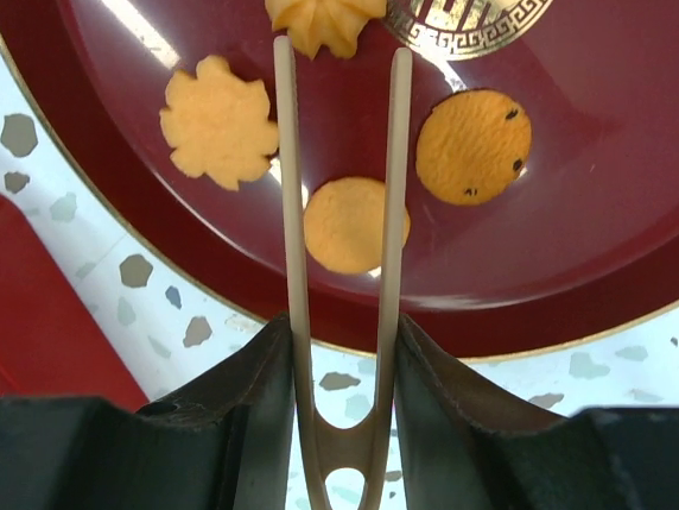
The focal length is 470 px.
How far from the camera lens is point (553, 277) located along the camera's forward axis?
0.653 ft

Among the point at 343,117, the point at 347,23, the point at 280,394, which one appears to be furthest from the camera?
the point at 343,117

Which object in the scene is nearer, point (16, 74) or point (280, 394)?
point (280, 394)

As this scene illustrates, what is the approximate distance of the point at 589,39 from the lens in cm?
15.9

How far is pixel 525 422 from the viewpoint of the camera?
6.7 centimetres

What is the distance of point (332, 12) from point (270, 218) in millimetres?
81

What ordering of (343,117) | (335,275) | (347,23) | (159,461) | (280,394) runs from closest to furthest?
1. (159,461)
2. (280,394)
3. (347,23)
4. (343,117)
5. (335,275)

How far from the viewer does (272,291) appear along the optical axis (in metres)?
0.199

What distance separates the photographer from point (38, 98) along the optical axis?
6.22 inches

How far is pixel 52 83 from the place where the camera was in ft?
0.531

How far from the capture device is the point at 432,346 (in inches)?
4.46

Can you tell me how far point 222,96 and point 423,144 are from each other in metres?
0.074

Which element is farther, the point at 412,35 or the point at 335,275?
the point at 335,275

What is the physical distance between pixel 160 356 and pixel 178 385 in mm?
20

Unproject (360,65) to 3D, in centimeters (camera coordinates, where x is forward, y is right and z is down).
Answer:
(16.8, 0.7, -6.7)

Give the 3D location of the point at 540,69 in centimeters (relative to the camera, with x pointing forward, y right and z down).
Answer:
(16.4, 7.1, -6.6)

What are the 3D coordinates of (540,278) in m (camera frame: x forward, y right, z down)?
(0.200, 0.087, 0.010)

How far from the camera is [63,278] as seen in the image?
0.219m

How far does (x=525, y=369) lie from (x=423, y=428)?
15.6 cm

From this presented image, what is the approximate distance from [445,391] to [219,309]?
0.157m

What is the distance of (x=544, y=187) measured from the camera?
0.183 meters

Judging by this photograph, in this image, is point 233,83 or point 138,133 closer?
point 233,83

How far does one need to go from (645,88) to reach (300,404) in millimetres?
162
